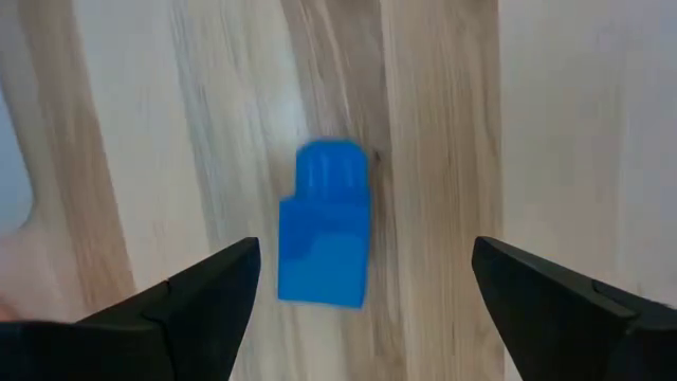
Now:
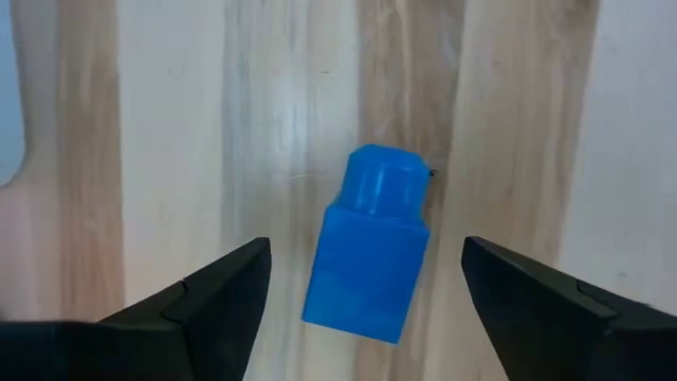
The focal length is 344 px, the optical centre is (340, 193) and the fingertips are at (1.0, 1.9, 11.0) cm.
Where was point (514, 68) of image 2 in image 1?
[433, 51]
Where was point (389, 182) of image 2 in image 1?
[334, 171]
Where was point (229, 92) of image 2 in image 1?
[191, 116]
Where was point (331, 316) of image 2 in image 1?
[301, 291]
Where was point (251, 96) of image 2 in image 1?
[211, 116]
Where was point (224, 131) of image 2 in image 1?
[194, 151]
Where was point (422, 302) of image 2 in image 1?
[390, 270]
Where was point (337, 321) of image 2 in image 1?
[307, 294]
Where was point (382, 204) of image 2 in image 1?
[330, 191]
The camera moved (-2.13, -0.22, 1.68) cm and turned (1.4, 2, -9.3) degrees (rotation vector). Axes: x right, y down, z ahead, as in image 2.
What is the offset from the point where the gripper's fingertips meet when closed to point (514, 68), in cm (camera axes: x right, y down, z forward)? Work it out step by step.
Match in image 1: (433, 51)
Lens distortion: small
Without the rotation = (433, 51) rotated by (-1.4, -2, 9.3) degrees = (440, 78)
Shift in x = 440 − 514 = -74 px
Pixels from centre = 440 − 340 = 100 px
Depth = (focal length × move right − pixels from centre × move ahead) ÷ shift = (344 × (-2.13) − 100 × 1.68) ÷ (-74) = (-732.72 − 168) ÷ (-74) = -900.72 ÷ (-74) = 12.2 cm
Right of the camera = (x − centre x) × depth ÷ focal length = (514 − 340) × 12.2 ÷ 344 = 6.2 cm
Down from the camera = (y − centre y) × depth ÷ focal length = (68 − 193) × 12.2 ÷ 344 = -4.4 cm
From the fingertips = (right, down, depth) − fingertips = (6.2, -4.4, 12.2) − (1.0, 1.9, 11.0) = (5.2, -6.3, 1.2) cm
Would the fingertips close on that exact spot? no
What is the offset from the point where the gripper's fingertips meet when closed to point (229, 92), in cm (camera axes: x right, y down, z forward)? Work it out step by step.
Match in image 1: (191, 116)
Lens distortion: small
Without the rotation = (191, 116) rotated by (-1.4, -2, 9.3) degrees = (191, 99)
Shift in x = 191 − 229 = -38 px
Pixels from centre = 191 − 340 = -149 px
Depth = (focal length × move right − pixels from centre × move ahead) ÷ shift = (344 × (-2.13) − (-149) × 1.68) ÷ (-38) = (-732.72 − (-250.32)) ÷ (-38) = -482.4 ÷ (-38) = 12.7 cm
Right of the camera = (x − centre x) × depth ÷ focal length = (229 − 340) × 12.7 ÷ 344 = -4.1 cm
Down from the camera = (y − centre y) × depth ÷ focal length = (92 − 193) × 12.7 ÷ 344 = -3.7 cm
From the fingertips = (right, down, depth) − fingertips = (-4.1, -3.7, 12.7) − (1.0, 1.9, 11.0) = (-5.1, -5.6, 1.7) cm
Would the fingertips close on that exact spot? no
